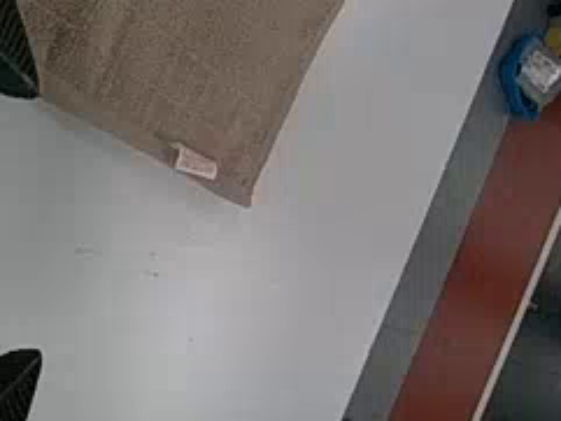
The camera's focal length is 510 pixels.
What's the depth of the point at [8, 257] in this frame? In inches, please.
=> Its depth is about 10.4 in.
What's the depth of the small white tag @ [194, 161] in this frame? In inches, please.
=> Its depth is about 12.4 in.
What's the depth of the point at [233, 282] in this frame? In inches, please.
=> Its depth is about 14.7 in.
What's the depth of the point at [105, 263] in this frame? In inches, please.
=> Its depth is about 12.0 in.
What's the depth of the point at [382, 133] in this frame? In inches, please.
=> Its depth is about 17.5 in.
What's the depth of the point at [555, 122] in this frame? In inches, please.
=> Its depth is about 99.7 in.
